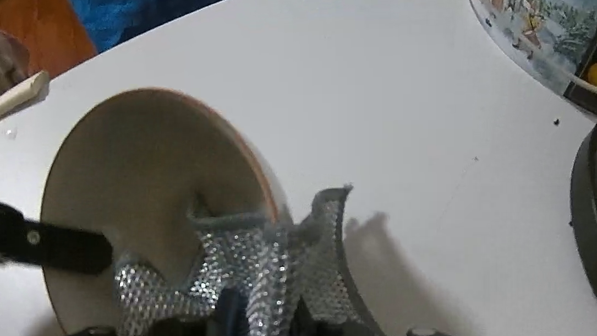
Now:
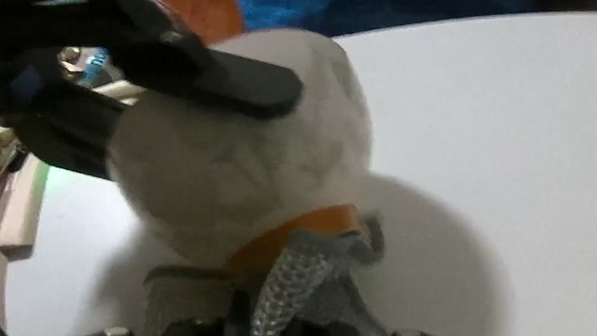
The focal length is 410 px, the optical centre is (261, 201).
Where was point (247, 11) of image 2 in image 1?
[84, 16]
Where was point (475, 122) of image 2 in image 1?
[319, 62]
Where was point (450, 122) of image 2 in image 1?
[296, 67]
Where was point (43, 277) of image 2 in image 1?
out of view
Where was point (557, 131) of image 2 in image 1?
[395, 53]
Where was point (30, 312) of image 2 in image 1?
out of view
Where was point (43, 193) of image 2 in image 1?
out of view
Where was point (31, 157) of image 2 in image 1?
out of view
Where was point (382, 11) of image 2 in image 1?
out of view
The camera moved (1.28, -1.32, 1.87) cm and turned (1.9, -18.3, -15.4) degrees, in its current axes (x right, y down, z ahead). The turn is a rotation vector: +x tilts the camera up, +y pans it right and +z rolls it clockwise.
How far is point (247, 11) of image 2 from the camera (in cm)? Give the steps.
In image 1: (84, 16)
Lens distortion: too large to triangulate
Depth ≈ 46.1 cm
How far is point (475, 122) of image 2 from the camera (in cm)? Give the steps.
In image 1: (319, 62)
Lens distortion: too large to triangulate
Depth ≈ 21.7 cm
